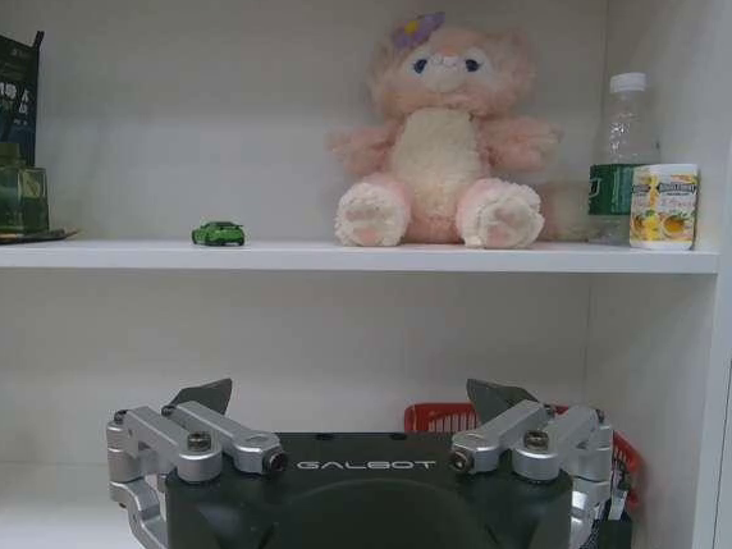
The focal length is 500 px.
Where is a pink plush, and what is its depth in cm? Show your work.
Location: (445, 86)
Edges: (364, 128), (557, 132)
Apparent size = √((557 − 364)² + (132 − 128)²) = 193 px
Physical size ≈ 20.9 cm
Depth = focal length × physical size ÷ apparent size = 500 × 20.9 ÷ 193 = 54.1 cm
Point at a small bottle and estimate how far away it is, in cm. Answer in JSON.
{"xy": [627, 141], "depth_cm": 51.8}
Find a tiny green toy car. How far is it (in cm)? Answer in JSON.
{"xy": [215, 233], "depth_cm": 49.7}
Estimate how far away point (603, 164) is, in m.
0.530
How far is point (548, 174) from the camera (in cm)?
65.7
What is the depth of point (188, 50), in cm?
67.3
